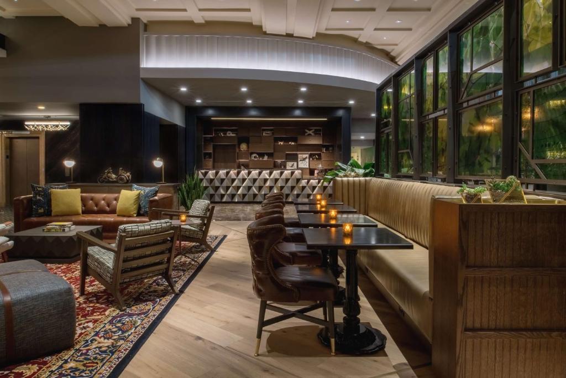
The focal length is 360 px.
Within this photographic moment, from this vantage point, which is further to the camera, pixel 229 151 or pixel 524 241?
pixel 229 151

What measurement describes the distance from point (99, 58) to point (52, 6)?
133 centimetres

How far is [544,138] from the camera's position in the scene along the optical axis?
105 inches

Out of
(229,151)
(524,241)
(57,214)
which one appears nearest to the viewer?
(524,241)

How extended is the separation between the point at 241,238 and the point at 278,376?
4346 millimetres

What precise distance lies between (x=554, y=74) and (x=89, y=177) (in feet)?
28.5

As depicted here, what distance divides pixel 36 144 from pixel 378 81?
10.7 m

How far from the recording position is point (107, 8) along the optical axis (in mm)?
7141

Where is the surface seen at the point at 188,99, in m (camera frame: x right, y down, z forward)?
(-2.68, -2.54, 10.14)

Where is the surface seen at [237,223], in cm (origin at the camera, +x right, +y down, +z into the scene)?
(-102, 76, 796)

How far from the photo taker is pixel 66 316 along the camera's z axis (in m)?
2.37

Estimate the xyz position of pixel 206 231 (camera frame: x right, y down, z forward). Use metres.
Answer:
(-1.09, 0.60, 5.09)

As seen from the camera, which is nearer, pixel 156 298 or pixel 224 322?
pixel 224 322

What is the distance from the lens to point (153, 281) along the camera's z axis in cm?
391

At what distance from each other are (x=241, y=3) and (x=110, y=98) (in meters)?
3.60

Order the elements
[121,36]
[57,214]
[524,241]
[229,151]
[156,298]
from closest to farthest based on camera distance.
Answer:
[524,241], [156,298], [57,214], [121,36], [229,151]

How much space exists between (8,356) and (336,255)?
2.48 meters

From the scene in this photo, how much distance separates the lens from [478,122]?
3.55 metres

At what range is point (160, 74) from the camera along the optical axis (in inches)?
314

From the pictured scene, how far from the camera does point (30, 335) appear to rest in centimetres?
222

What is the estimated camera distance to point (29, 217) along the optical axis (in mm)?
5840

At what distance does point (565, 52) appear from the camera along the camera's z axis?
8.02ft

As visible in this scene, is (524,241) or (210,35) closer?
(524,241)
